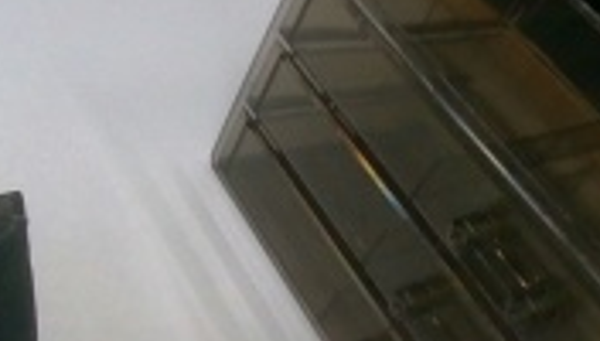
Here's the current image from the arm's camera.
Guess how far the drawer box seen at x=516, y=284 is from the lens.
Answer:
It's 19.2 cm away.
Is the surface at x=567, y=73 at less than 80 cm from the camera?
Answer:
yep
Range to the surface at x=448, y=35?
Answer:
Roughly 30.7 cm from the viewpoint.
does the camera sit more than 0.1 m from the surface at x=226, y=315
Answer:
yep
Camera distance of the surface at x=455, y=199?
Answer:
The camera is 21.1 cm from the surface at x=455, y=199.
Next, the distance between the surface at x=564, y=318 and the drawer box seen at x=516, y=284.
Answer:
Looks like 1.5 cm.
